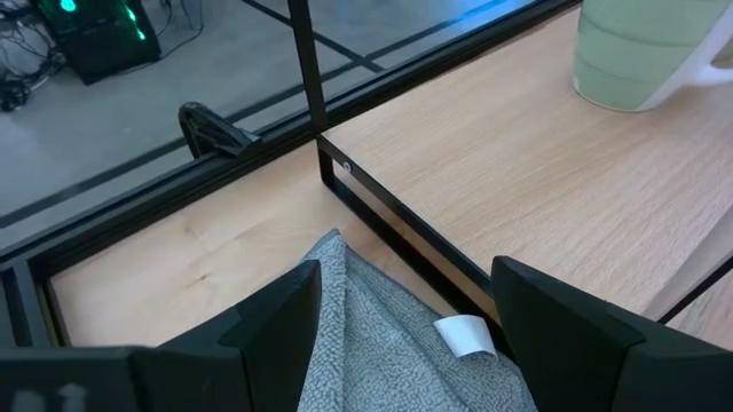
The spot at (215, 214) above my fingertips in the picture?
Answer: Yes.
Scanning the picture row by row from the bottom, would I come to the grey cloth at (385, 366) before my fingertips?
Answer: Yes.
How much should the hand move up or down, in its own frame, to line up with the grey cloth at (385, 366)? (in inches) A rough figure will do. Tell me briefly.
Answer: Shift 3 in down.
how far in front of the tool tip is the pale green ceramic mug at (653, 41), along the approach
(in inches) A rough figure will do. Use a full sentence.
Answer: In the pointing direction, the distance still to close between the jaws and the pale green ceramic mug at (653, 41) is 5 in.
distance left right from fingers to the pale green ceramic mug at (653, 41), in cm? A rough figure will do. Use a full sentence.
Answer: Relative to the jaws, the side-to-side position of the pale green ceramic mug at (653, 41) is 15 cm to the right.
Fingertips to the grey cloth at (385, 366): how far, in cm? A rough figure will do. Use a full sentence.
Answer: The separation between the fingertips and the grey cloth at (385, 366) measures 8 cm.
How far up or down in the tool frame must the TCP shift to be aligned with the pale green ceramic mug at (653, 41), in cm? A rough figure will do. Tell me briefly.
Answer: Go 7 cm up.
